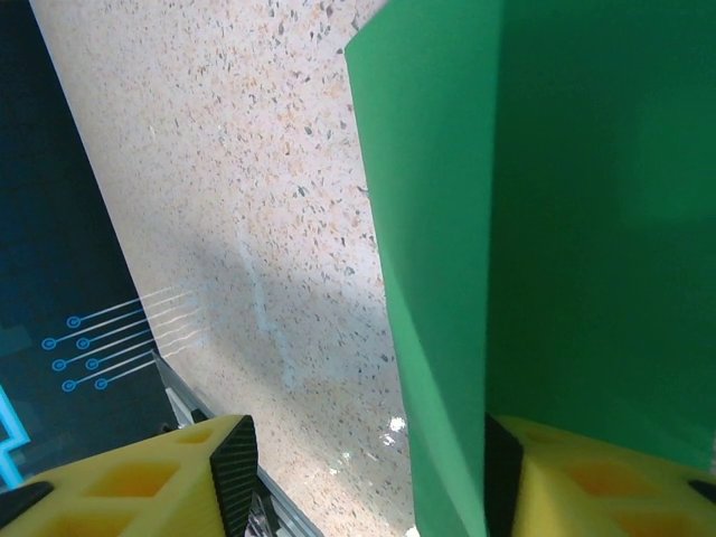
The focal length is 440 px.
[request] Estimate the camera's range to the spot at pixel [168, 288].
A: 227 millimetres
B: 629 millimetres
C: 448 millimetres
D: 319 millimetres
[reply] C
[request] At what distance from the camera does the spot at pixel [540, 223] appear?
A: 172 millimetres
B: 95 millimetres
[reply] B
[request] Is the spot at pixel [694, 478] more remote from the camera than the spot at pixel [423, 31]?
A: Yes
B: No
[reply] B
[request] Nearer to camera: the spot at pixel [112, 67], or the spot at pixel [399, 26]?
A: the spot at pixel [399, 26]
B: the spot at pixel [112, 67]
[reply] A
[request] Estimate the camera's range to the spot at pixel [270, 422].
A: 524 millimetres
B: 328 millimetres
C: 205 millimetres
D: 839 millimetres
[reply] B
